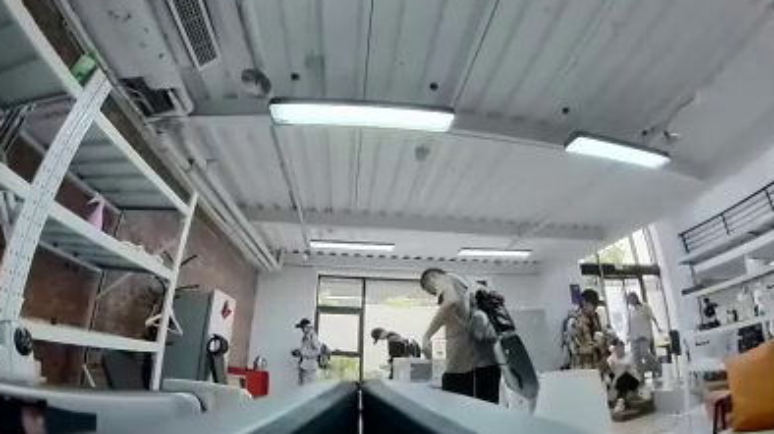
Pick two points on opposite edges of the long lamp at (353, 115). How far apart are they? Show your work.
Physical size ≈ 123.7 cm
Opposite edges: (269, 111), (454, 120)
Size in the image = sqrt((454 - 269)^2 + (120 - 111)^2) = 185 px
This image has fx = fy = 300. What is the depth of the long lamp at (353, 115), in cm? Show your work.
Distance = focal length * physical size / size in the image = 300 * 123.7 / 185 = 200.6 cm
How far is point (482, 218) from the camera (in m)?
4.076
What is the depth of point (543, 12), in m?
1.400
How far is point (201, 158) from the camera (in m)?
2.407
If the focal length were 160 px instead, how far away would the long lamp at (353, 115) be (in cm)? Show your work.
Distance = focal length * physical size / size in the image = 160 * 123.7 / 185 = 107.0 cm
